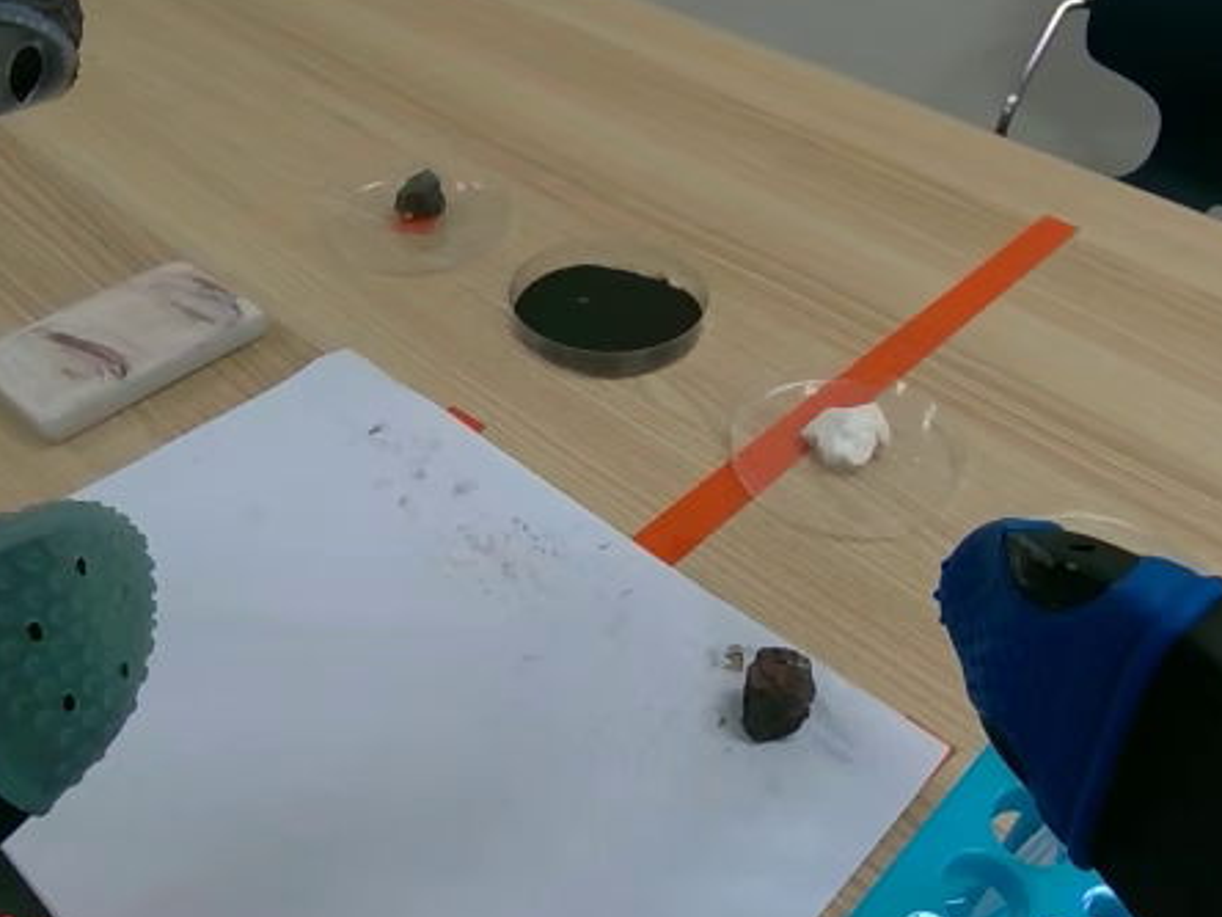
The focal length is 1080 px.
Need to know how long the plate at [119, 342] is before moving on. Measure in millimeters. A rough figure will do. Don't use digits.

One hundred millimetres.

